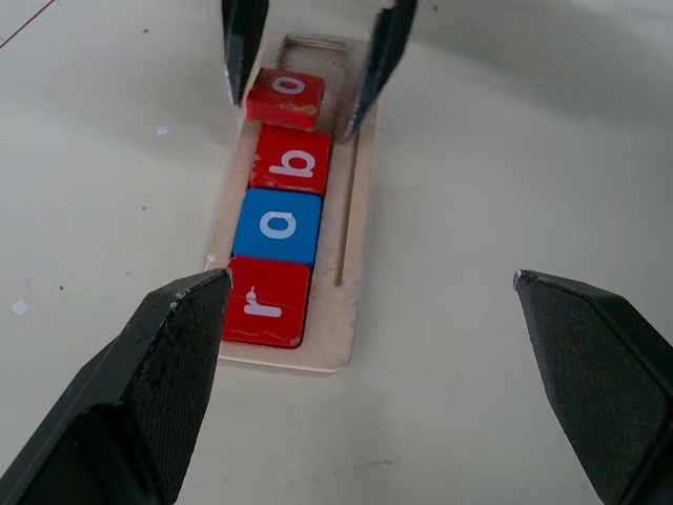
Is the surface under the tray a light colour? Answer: Yes, it is.
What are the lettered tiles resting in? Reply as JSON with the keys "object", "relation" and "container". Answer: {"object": "lettered tiles", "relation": "in", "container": "shallow tray"}
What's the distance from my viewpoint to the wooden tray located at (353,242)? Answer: 165 mm or so.
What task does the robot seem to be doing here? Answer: It seems to be placing or picking up lettered tiles in a row.
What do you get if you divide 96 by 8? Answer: Dividing 96 by 8 gives 12.
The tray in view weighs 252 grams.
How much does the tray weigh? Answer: The tray weighs 252 grams.
